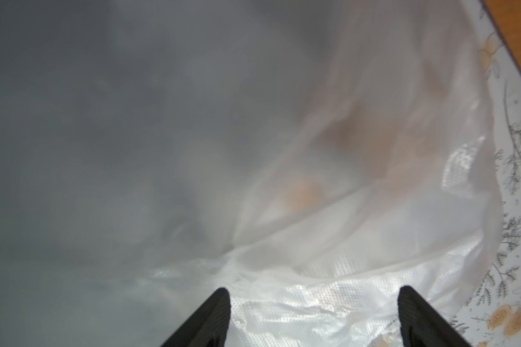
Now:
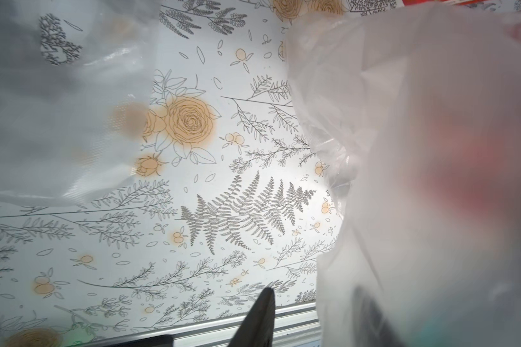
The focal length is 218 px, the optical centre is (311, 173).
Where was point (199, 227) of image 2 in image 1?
out of view
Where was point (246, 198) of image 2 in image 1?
out of view
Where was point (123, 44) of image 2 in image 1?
out of view
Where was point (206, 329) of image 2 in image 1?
out of view
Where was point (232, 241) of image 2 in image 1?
out of view
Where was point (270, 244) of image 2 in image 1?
out of view
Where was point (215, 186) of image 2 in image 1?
out of view
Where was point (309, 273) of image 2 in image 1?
out of view
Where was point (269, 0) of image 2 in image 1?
[489, 315]
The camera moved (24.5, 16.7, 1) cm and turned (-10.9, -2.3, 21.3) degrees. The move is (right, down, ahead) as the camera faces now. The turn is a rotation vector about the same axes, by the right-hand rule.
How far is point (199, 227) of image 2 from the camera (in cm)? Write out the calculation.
Same point in image 1: out of view, so can't triangulate
Depth by eye ≈ 24.9 cm
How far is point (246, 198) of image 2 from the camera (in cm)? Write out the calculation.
Same point in image 1: out of view, so can't triangulate
Depth by eye ≈ 25.9 cm
